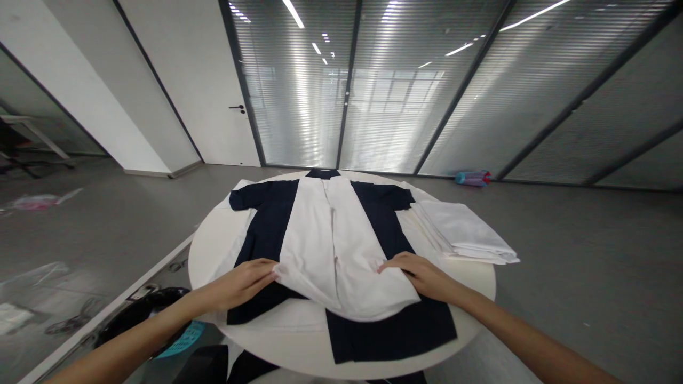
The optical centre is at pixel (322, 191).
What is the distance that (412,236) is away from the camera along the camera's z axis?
0.461m

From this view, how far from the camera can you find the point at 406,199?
23.84 inches

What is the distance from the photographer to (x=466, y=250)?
0.372 m

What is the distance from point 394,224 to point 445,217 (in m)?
0.129

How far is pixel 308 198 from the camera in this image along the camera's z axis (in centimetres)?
59.8

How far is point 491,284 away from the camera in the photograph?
0.346m

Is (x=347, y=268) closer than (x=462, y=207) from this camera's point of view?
Yes

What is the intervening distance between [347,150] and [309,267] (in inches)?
179.73

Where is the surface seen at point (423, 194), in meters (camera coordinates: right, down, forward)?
(0.394, 0.014, 0.657)

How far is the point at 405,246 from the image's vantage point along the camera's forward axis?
0.436 meters

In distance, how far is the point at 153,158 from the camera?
81.33 inches

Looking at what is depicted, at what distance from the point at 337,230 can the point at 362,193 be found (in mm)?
261

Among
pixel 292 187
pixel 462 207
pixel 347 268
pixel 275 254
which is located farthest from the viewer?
pixel 292 187

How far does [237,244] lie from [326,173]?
1.562ft

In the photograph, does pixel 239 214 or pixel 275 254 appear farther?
pixel 239 214

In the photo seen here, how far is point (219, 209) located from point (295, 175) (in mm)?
342

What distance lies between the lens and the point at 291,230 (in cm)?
46.3

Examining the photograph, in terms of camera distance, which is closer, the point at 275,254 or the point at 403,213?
the point at 275,254

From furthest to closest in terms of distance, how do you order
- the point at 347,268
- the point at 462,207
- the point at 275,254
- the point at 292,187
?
1. the point at 292,187
2. the point at 462,207
3. the point at 275,254
4. the point at 347,268

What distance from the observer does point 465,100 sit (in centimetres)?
228.9

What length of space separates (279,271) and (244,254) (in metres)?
0.169

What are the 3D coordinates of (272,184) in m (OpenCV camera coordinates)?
(-0.202, -0.044, 0.693)

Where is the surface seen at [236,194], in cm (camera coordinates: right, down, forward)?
(-31.8, 1.0, 62.7)
